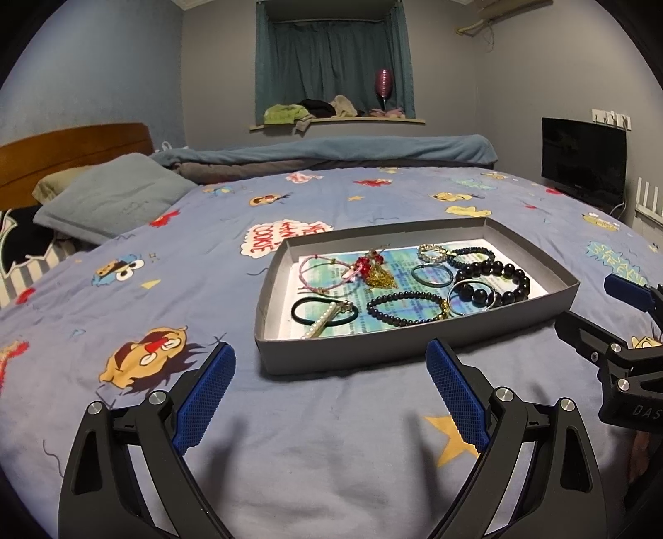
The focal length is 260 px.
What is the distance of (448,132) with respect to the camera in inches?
80.06

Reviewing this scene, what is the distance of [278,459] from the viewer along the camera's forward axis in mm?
108

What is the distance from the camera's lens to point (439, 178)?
2.626 ft

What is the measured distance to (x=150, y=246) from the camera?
411 mm

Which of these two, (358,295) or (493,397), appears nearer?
(493,397)

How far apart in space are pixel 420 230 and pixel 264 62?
241.4 cm

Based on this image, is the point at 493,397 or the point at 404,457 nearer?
the point at 493,397

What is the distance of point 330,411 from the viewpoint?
0.449 feet

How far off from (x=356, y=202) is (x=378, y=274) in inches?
13.36

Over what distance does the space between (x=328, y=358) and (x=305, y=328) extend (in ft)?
0.179

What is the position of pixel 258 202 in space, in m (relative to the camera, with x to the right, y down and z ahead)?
(-0.197, -0.192, 0.650)

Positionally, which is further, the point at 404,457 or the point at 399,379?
the point at 399,379

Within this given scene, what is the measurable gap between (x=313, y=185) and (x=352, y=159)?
44.4 centimetres

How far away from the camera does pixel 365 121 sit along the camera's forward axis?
2.005 meters

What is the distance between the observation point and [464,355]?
0.159m

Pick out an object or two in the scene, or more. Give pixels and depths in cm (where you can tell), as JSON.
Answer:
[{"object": "dark blue beaded bracelet", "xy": [470, 255]}, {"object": "blue-green printed paper", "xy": [401, 280], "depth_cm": 26.3}, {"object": "thin silver ring-shaped bangle", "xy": [433, 274]}, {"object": "black hair tie", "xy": [323, 313]}, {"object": "small sparkly bracelet", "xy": [431, 251]}, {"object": "bed", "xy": [290, 456], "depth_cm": 11.0}]

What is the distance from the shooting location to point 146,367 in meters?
0.159

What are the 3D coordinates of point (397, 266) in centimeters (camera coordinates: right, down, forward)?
(7.6, -0.8, 28.8)
